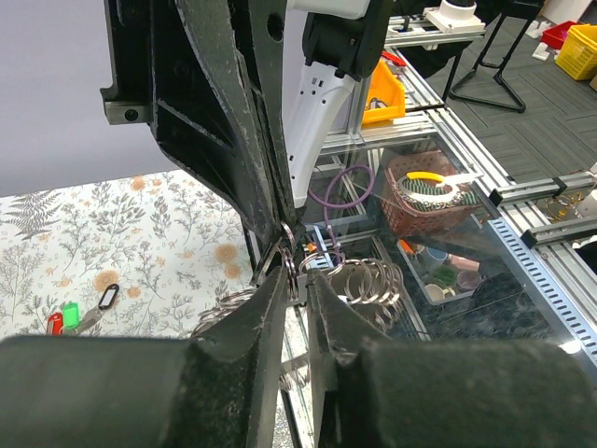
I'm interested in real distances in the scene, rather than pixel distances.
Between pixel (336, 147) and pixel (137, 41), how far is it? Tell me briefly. Just about 71.6 centimeters.
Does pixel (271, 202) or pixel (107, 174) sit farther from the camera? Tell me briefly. Pixel (107, 174), I'd say.
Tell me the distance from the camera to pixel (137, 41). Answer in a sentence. Its depth is about 15.3 centimeters.
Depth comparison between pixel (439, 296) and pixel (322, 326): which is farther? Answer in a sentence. I'd go with pixel (439, 296).
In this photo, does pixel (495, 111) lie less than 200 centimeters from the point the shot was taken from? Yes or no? no
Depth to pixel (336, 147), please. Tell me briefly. Depth: 84.4 centimeters.
